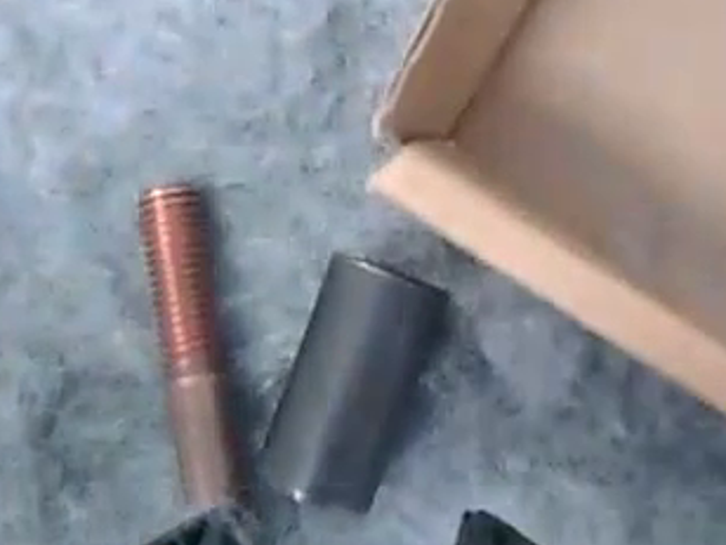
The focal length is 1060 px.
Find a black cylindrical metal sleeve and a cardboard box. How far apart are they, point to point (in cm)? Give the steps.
Black cylindrical metal sleeve: pixel (378, 319), depth ≈ 15.2 cm
Cardboard box: pixel (713, 95), depth ≈ 15.6 cm
Offset in the image plane ≈ 5.9 cm
Depth offset = 15.6 − 15.2 = 0.4 cm
Straight-line distance = √(offset in the image plane² + depth offset²) = √(5.9² + 0.4²) = 5.9 cm
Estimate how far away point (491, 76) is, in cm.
16.1
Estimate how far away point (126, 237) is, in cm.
17.9
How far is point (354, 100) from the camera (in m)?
0.17
